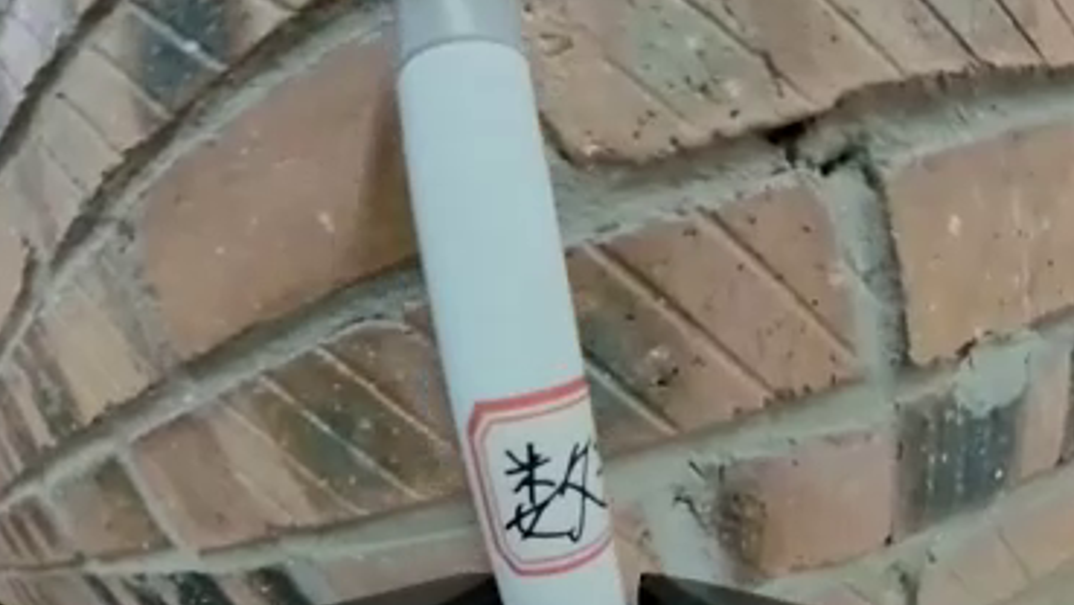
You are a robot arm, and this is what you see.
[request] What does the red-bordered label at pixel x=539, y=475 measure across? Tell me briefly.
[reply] Roughly 2.1 cm.
